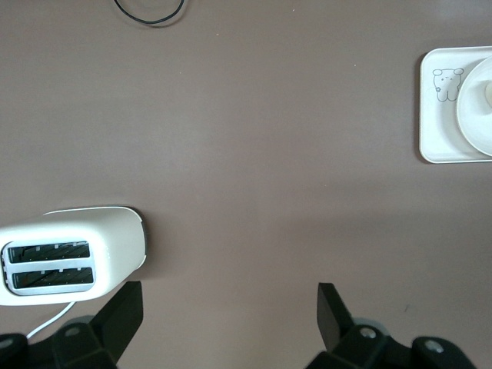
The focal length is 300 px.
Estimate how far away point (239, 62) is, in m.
0.59
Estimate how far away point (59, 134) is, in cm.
59.9
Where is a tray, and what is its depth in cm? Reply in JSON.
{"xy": [444, 67], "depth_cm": 57.8}
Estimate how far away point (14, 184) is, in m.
0.61
